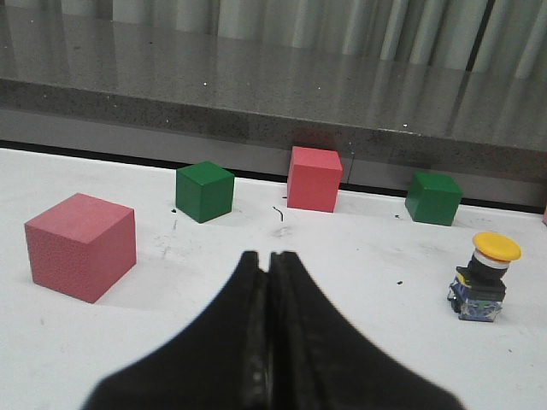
Can you tell how far the spot at pixel (208,182) is from the camera? Roughly is fine. Say it as you would aloud. -> eighteen inches
Of the two, the spot at pixel (160,307) and the spot at pixel (261,272), which is closest to the camera? -> the spot at pixel (261,272)
what depth is the spot at pixel (387,319) at
Roughly is fine. Say it as you would aloud. -> fifteen inches
Estimate the true distance between the spot at pixel (160,307) and the spot at pixel (108,256). Roughly is fine. Say it as you would aloud. -> two inches
